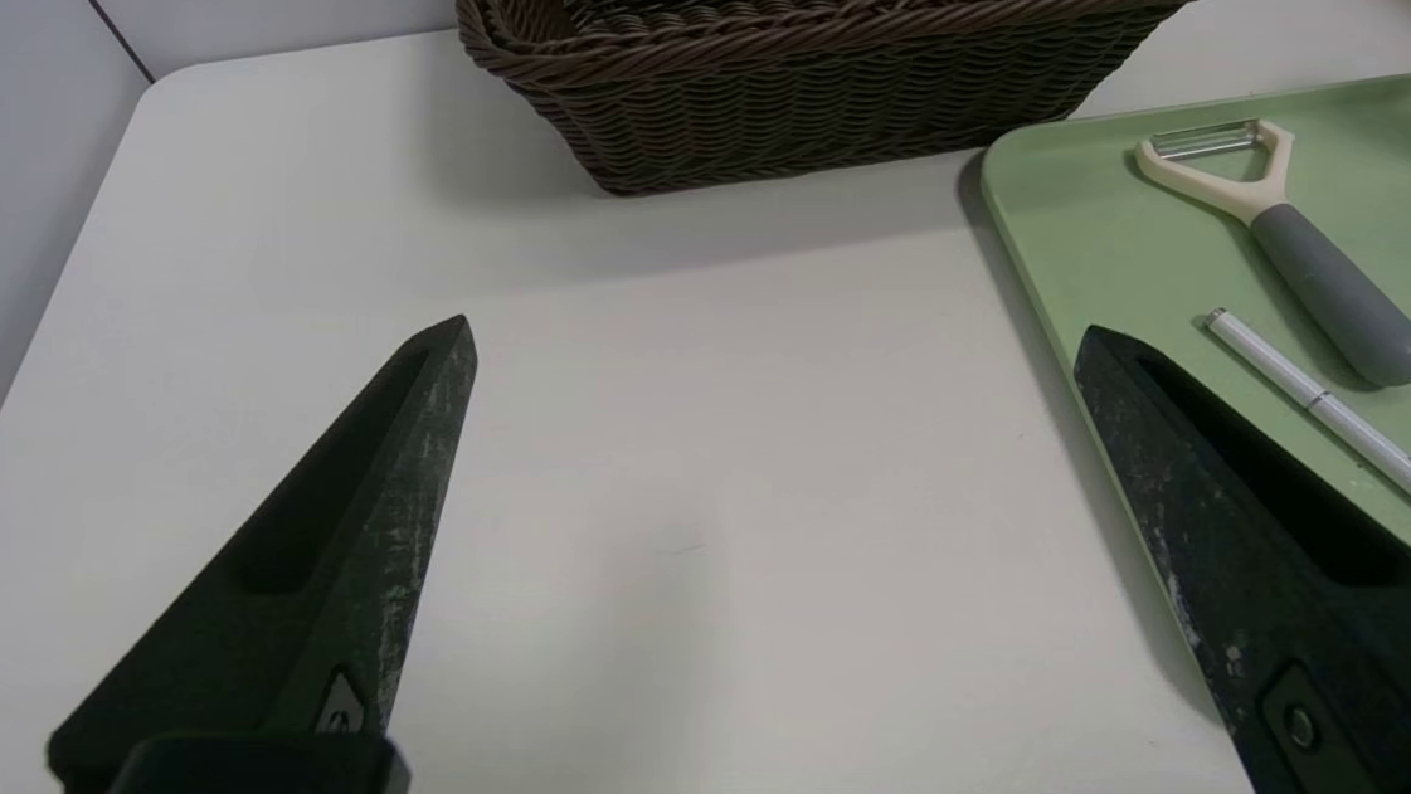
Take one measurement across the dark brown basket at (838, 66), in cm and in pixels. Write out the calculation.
Actual span ≈ 26.6 cm
Edge pixels: (468, 55), (1129, 55)
Apparent span = 1129 - 468 = 661 px
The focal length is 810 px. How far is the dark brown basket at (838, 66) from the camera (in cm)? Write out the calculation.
Distance from the camera = focal length · actual span / apparent span = 810 · 26.6 / 661 = 32.6 cm
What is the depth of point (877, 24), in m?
0.280
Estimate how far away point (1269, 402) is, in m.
0.294
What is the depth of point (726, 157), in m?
0.362
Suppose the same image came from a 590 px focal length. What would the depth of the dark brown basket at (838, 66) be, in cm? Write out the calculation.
Distance from the camera = focal length · actual span / apparent span = 590 · 26.6 / 661 = 23.7 cm
